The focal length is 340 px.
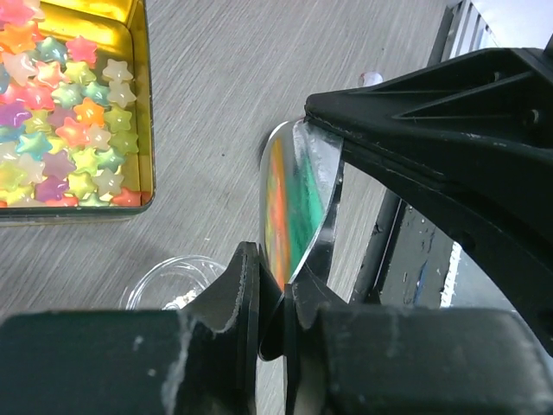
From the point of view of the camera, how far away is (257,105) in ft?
1.146

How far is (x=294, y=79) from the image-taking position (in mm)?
382

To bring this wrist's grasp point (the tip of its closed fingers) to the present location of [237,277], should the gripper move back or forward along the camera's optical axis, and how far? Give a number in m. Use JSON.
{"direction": "back", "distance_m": 0.049}

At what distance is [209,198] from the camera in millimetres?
304

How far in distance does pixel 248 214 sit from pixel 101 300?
141 millimetres

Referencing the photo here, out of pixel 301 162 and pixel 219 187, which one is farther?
pixel 219 187

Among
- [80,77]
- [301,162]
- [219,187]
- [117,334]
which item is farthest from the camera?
[219,187]

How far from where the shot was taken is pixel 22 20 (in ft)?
0.774

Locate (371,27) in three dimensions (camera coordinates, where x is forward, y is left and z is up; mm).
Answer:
(478, -135, 259)

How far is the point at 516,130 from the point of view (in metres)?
0.103

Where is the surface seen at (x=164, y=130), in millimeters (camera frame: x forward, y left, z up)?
(293, 98, 68)

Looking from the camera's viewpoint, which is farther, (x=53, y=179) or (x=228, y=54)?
(x=228, y=54)

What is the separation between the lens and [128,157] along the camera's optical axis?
26.6 centimetres

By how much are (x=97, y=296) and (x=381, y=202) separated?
32.8 centimetres

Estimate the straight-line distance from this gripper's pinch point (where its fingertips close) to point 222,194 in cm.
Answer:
17.2

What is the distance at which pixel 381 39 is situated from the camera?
1.592 ft

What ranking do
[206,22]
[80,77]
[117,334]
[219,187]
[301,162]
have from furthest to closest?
[206,22], [219,187], [80,77], [301,162], [117,334]

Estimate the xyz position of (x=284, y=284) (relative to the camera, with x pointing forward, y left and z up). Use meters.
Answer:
(0.098, -0.002, -0.022)

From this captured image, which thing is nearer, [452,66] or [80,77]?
[452,66]

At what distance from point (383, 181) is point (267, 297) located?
6.1 centimetres

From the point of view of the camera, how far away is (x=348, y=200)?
397 millimetres

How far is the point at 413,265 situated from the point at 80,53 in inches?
16.56

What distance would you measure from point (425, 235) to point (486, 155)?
0.397 meters

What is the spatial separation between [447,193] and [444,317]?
3.49 inches

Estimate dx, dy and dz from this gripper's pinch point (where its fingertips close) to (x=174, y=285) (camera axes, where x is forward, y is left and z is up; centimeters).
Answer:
(12.6, 8.0, -4.4)

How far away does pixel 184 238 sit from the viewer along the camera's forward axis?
0.940 feet

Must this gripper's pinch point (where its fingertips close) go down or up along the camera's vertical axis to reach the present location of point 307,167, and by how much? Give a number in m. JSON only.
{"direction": "up", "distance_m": 0.034}
